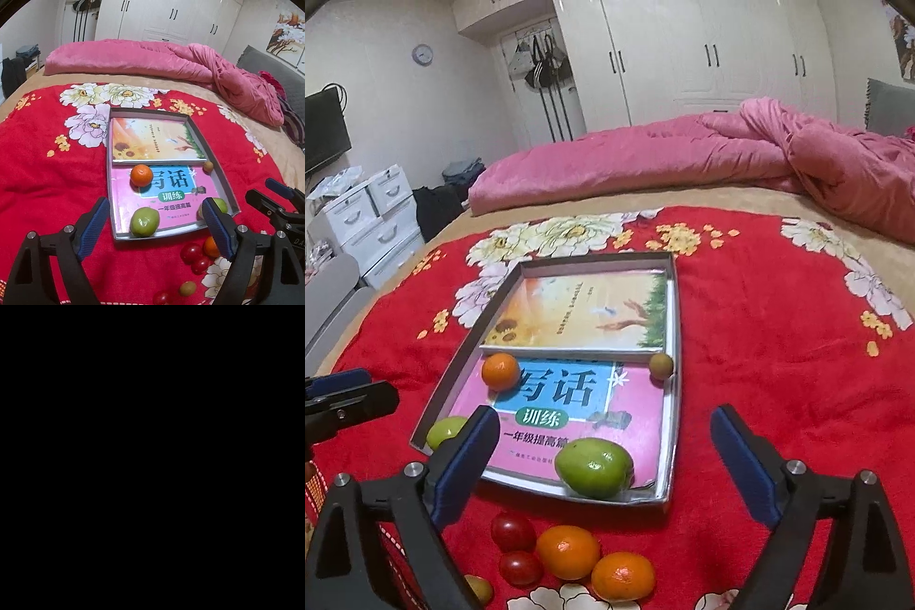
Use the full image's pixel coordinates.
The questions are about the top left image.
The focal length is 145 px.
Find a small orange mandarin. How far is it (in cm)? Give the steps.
Location: (141, 175)
Edge pixels: (130, 176), (153, 174)
Size in the image = √((153 - 130)² + (176 - 174)²) = 23 px
Real size ≈ 3.9 cm
Depth = focal length · real size / size in the image = 145 · 3.9 / 23 = 24.6 cm
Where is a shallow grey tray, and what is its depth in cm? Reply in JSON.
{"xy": [223, 185], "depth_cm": 28.2}
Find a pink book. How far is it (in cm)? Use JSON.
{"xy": [172, 201], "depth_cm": 24.9}
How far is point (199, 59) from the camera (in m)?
0.791
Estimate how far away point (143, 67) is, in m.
0.584
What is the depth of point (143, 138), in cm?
32.1
